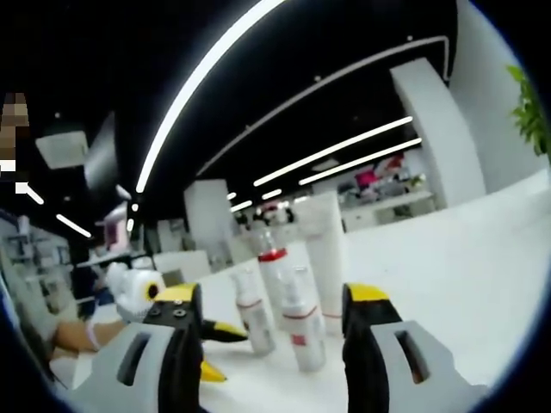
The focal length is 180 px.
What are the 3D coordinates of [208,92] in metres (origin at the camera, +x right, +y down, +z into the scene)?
(-0.955, -1.698, 2.202)

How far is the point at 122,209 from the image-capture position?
2.334ft

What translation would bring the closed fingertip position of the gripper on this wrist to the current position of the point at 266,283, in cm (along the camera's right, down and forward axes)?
(-2.1, 5.6, 12.2)

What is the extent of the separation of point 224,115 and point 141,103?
4.851ft

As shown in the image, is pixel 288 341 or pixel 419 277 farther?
pixel 419 277

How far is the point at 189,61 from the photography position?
1468 mm

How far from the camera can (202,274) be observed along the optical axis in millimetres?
2020

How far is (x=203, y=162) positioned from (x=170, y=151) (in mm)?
933

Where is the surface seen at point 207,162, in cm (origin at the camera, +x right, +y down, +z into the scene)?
(-156.2, -105.8, 403.0)

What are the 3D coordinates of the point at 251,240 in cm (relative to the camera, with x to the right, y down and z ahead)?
(-45.0, 70.2, 377.5)

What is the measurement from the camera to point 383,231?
697mm

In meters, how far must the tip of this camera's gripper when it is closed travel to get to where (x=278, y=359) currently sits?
0.140

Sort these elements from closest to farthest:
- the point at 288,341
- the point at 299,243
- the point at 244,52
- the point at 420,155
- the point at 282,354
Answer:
the point at 282,354
the point at 288,341
the point at 299,243
the point at 244,52
the point at 420,155

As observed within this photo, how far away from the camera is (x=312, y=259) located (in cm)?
21.5

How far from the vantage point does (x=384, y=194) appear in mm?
3711

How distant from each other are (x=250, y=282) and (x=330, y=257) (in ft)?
0.323

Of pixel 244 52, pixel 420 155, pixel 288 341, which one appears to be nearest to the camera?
pixel 288 341

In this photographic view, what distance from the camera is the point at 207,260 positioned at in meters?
2.140

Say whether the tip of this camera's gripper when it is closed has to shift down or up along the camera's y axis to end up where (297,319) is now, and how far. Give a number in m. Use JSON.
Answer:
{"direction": "down", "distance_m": 0.046}

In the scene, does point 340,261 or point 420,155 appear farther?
point 420,155

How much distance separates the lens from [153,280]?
0.627 feet

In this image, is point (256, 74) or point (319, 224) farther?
point (256, 74)

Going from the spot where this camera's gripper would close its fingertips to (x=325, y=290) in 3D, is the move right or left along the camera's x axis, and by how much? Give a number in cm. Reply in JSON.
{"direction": "right", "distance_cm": 5.3}

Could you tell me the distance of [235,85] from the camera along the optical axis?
7.283ft

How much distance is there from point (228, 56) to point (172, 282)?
9.206 ft

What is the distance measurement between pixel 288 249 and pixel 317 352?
0.819 metres

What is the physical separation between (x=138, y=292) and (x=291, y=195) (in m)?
5.072
